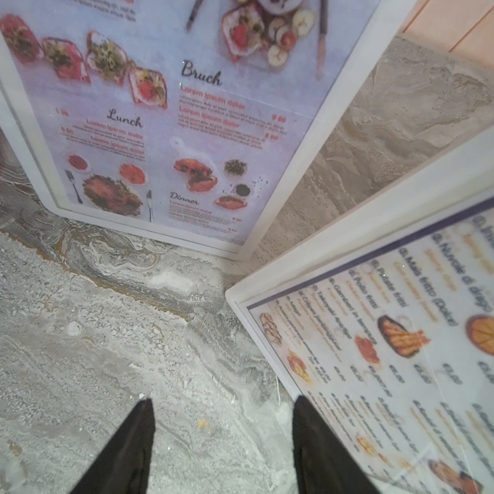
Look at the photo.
approach-axis distance from fingertips to the back holder located at (14, 128)	101 mm
the back holder located at (14, 128) left-right relation to gripper	left
